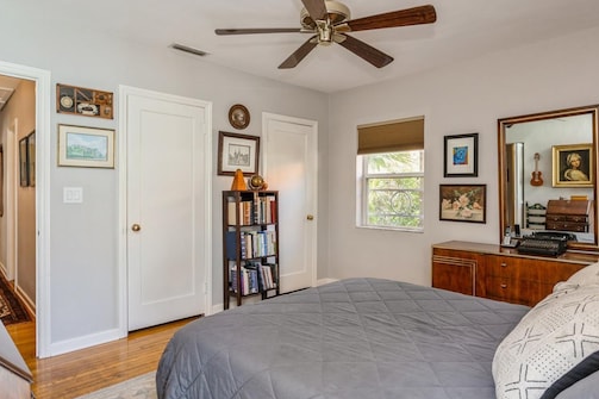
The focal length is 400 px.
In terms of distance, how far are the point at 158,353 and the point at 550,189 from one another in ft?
11.4

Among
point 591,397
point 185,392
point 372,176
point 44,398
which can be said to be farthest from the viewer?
point 372,176

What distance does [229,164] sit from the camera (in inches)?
165

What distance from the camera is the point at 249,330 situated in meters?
1.81

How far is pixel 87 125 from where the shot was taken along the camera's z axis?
10.8ft

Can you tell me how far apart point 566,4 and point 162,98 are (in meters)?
3.31

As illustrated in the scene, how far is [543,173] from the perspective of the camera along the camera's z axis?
332 cm

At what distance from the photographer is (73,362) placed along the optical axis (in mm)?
2982

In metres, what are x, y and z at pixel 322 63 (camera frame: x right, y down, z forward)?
(0.23, -1.37, 3.98)

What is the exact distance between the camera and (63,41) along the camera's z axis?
3154 millimetres

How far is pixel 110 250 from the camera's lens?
3.42 metres

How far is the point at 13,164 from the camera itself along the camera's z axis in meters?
5.10

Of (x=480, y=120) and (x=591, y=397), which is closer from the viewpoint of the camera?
(x=591, y=397)

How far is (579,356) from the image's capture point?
998mm

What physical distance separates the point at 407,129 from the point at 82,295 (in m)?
3.52

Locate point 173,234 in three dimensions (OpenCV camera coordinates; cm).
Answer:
(-119, 33, 382)

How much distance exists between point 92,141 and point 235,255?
1625 mm

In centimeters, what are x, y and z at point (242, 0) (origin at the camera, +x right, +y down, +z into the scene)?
(-39, -136, 272)

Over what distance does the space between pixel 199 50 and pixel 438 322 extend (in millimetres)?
3100

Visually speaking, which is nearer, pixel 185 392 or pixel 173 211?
pixel 185 392

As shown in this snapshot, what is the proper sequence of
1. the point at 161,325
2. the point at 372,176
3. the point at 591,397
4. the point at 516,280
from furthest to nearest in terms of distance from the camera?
the point at 372,176 → the point at 161,325 → the point at 516,280 → the point at 591,397

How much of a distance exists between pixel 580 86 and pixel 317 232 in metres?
3.15
